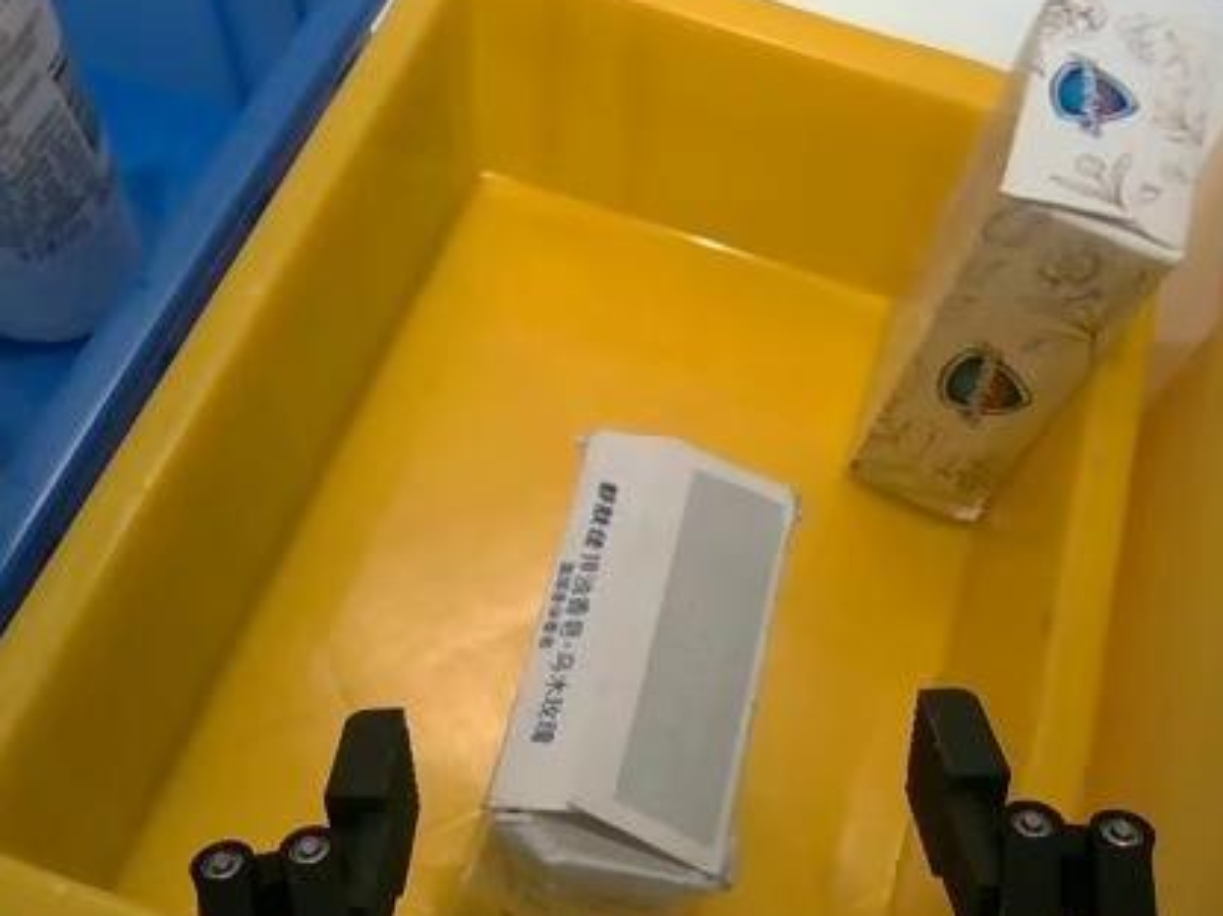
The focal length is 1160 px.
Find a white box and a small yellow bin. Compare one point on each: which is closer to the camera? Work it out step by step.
White box: pixel (623, 755), depth ≈ 14.8 cm
Small yellow bin: pixel (602, 189), depth ≈ 30.5 cm
Depths: 14.8 < 30.5
Answer: white box
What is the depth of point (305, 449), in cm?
25.7
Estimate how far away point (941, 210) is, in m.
0.277
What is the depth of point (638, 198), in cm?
30.4
